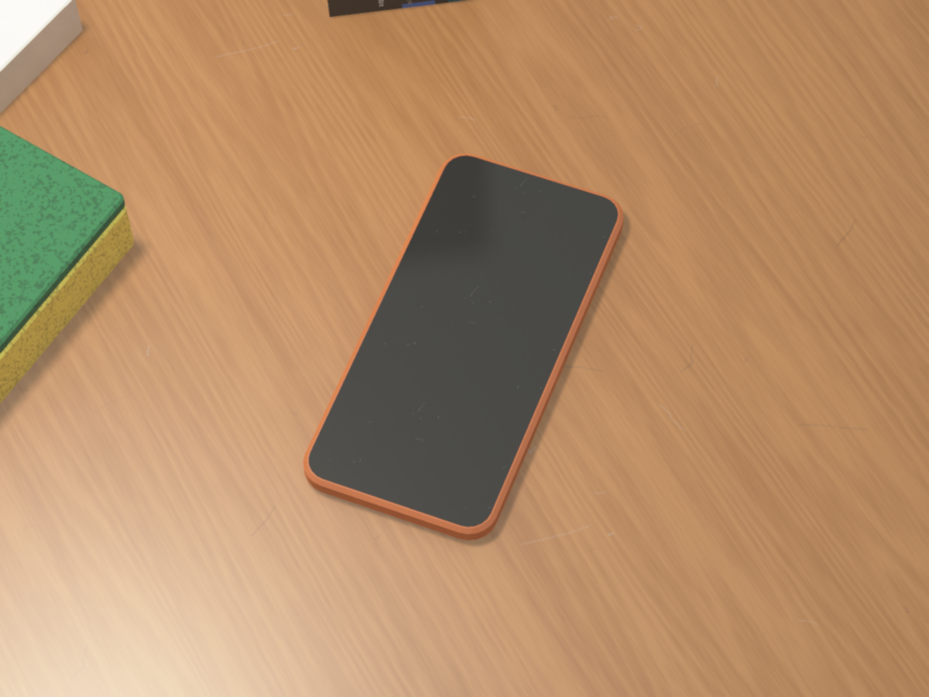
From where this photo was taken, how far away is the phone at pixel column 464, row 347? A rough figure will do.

102 cm.

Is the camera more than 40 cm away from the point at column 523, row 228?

Yes.

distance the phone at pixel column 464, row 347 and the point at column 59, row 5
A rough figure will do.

22 cm.

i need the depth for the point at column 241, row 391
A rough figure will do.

102 cm.

